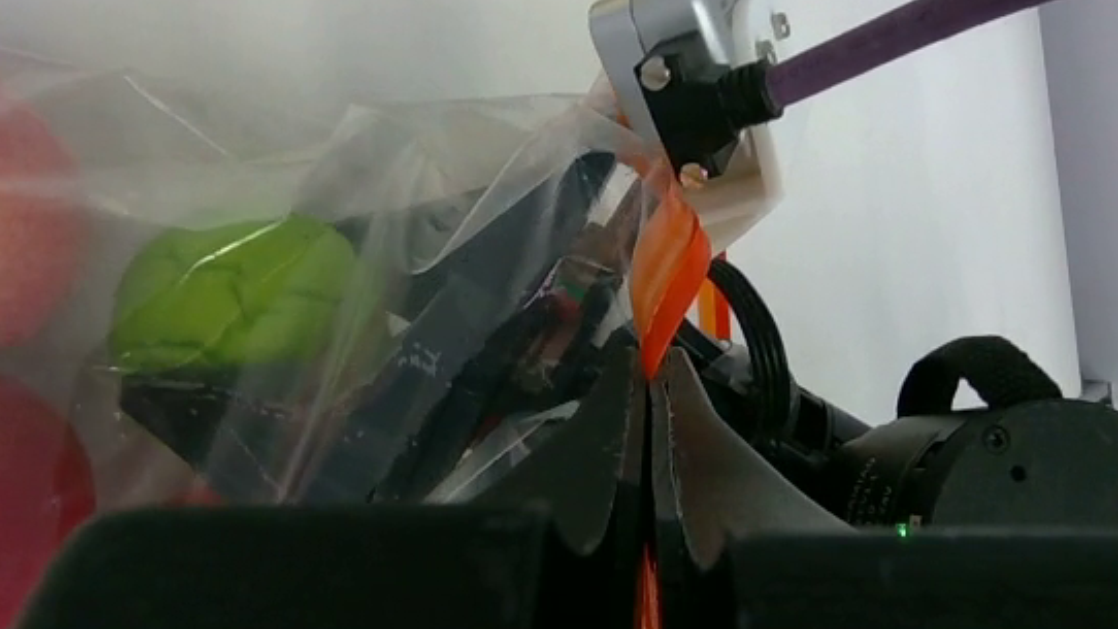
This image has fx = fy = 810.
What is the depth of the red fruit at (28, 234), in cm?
23.0
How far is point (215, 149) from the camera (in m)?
0.256
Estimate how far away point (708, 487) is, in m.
0.083
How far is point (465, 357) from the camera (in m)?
0.150
